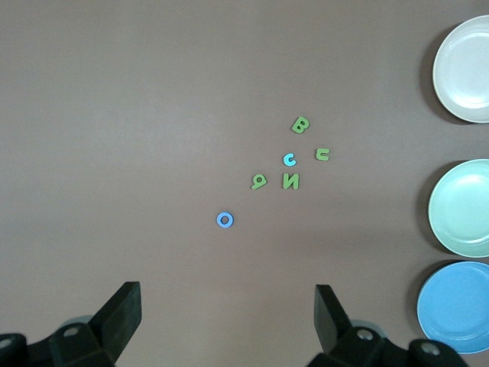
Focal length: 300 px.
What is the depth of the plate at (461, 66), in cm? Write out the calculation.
Actual span ≈ 17.5 cm
Edges: (461, 24), (461, 118)
Span in the image = 118 - 24 = 94 px
Distance from the camera = focal length * actual span / span in the image = 300 * 17.5 / 94 = 55.9 cm
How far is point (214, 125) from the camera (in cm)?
60.6
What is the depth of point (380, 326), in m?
0.63
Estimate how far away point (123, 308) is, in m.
0.13
